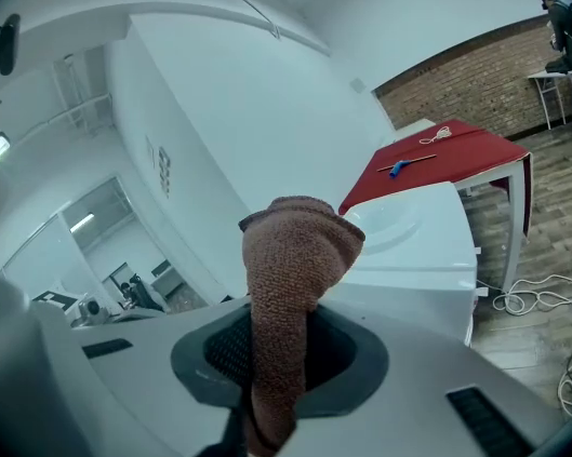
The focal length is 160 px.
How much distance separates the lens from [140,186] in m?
1.634

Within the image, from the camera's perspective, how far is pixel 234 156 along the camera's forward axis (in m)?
0.463

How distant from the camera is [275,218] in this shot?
8.9cm

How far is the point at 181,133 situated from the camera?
0.449 metres

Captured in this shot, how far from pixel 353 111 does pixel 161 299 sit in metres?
4.124

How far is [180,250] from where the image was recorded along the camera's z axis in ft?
6.077

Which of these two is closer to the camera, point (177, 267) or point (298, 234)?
point (298, 234)

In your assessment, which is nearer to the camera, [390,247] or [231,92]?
[390,247]

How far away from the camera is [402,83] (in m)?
1.400

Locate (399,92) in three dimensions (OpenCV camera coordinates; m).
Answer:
(1.542, -1.789, 1.500)

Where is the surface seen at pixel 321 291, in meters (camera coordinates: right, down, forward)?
(0.018, 0.033, 0.081)

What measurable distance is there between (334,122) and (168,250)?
2.245m

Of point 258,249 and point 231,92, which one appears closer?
point 258,249

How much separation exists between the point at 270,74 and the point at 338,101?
78.5 cm

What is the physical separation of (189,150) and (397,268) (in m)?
0.649

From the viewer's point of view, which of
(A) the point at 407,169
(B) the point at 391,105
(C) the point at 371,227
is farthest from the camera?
(B) the point at 391,105

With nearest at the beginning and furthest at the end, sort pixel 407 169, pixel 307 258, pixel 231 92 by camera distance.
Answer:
pixel 307 258 < pixel 231 92 < pixel 407 169

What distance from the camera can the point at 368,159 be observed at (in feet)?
3.874

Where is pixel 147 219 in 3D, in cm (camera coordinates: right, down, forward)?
(-173.6, -8.3, 167.2)

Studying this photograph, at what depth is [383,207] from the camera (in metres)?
0.318

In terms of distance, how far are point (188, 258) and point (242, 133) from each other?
75.65 inches

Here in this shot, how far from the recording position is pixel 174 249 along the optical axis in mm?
1820

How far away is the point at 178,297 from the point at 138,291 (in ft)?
4.571
